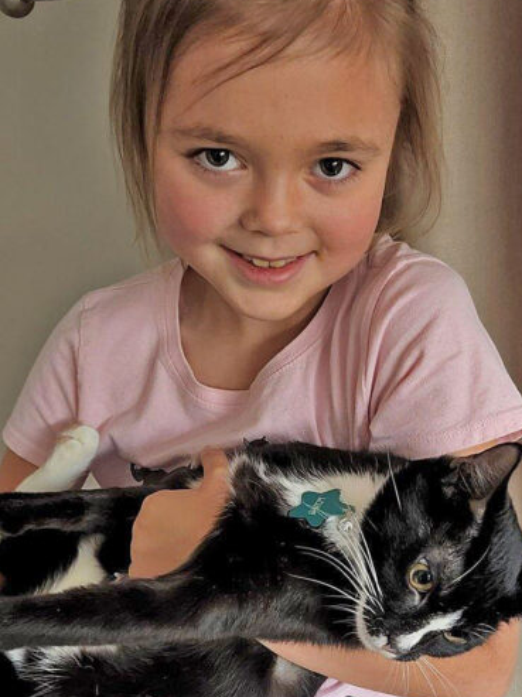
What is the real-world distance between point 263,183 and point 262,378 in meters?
0.19

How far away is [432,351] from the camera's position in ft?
2.08

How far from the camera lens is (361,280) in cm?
71

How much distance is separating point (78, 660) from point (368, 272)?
1.32 ft

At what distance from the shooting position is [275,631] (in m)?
0.61

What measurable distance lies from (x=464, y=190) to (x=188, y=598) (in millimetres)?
485

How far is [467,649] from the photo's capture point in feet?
2.10

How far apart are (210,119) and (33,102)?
644mm

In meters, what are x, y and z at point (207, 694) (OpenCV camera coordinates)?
(-0.05, 0.28, 0.66)

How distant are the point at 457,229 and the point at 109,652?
1.70ft

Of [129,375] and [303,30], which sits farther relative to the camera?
[129,375]

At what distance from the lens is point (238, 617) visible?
587mm

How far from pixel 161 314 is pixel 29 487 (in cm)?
20

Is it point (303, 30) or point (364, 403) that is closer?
point (303, 30)

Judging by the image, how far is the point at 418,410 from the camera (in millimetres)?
634

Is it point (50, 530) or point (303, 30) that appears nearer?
point (303, 30)

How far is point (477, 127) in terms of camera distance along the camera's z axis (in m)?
0.82

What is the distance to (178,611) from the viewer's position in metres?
0.58

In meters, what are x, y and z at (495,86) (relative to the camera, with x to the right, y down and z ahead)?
(0.22, -0.24, 0.81)

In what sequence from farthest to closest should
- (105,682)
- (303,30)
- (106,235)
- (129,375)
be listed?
(106,235) → (129,375) → (105,682) → (303,30)

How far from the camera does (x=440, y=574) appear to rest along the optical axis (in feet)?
2.02

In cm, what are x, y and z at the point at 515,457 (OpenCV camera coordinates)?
(17, 7, 56)

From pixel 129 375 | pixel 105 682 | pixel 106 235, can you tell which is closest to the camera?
pixel 105 682
